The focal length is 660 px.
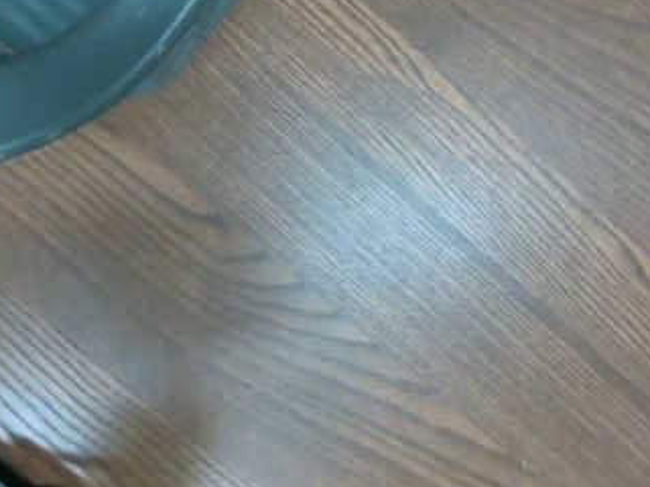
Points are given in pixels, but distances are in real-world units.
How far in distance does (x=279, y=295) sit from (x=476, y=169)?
15.2cm

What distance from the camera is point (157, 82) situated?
1.298 ft

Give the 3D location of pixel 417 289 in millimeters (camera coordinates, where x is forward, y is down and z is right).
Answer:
(433, 30, 60)

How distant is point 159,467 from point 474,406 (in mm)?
209

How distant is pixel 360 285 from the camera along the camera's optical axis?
0.428 m

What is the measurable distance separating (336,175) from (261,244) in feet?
0.212

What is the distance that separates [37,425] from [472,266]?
294mm

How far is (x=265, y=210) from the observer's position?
41.6 centimetres

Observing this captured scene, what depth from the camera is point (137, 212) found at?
406mm

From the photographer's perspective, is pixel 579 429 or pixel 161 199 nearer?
pixel 161 199

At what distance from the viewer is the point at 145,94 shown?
0.403 metres

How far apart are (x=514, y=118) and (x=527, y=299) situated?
120 millimetres

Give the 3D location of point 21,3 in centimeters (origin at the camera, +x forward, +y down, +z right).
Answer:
(38.3, -14.4, -18.1)

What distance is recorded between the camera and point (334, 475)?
43.5cm

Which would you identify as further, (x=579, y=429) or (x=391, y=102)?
(x=579, y=429)

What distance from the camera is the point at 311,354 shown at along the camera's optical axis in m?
0.427

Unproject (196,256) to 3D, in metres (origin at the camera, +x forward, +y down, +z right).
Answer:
(0.413, 0.008, -0.081)

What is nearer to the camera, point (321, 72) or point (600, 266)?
point (321, 72)

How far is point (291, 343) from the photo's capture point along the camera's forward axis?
42.5 centimetres

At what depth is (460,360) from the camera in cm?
44.0

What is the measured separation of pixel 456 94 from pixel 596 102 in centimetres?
9.7
